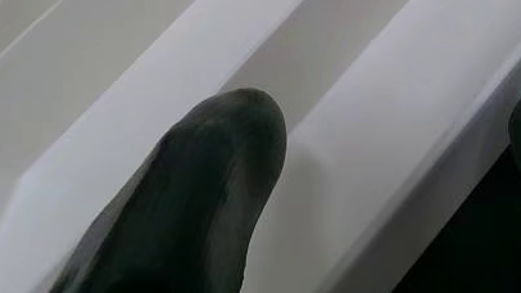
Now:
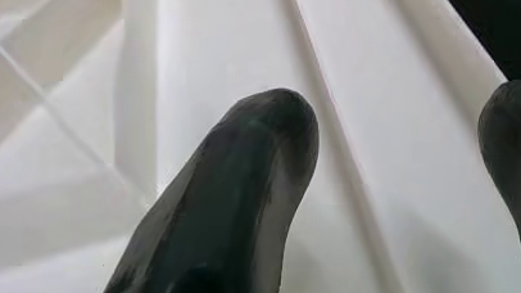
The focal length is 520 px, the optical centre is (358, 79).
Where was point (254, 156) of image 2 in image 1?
on the gripper
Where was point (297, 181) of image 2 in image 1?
on the gripper
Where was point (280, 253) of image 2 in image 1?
on the gripper
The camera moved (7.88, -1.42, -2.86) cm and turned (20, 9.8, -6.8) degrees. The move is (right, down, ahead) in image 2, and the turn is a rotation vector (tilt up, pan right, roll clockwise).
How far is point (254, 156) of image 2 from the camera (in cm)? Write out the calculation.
Same point in image 1: it moves with the camera, so can't triangulate
Depth by eye ≈ 7.2 cm
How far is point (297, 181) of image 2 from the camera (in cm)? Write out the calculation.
Same point in image 1: it moves with the camera, so can't triangulate
Depth by eye ≈ 9.0 cm
